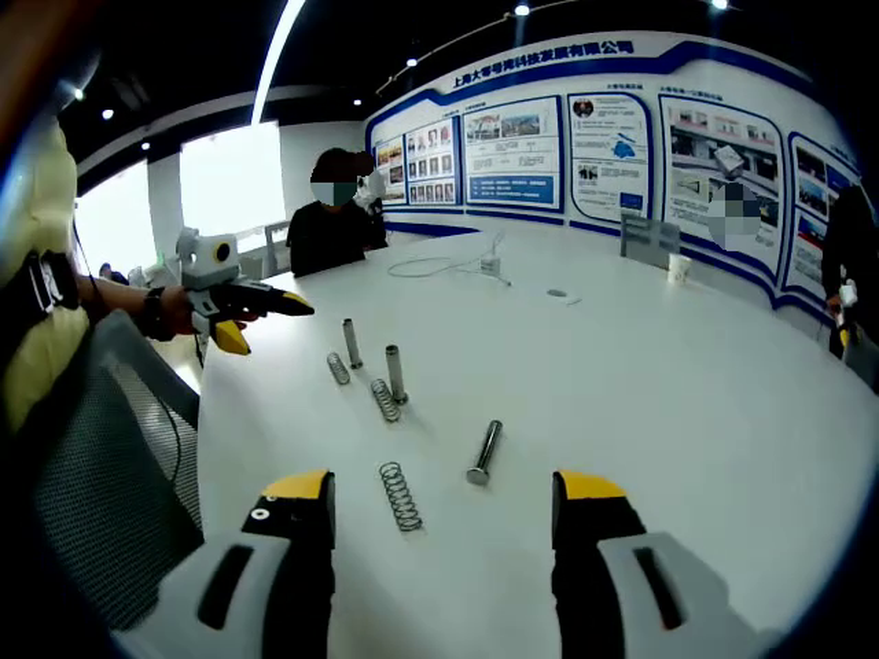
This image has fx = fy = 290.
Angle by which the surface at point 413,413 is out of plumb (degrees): 90
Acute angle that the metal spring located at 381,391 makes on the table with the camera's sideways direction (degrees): 62
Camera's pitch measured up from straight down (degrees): 63
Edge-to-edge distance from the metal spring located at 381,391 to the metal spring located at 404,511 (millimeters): 49
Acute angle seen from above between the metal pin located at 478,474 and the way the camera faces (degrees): 28
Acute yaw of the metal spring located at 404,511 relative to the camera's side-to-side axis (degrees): 69
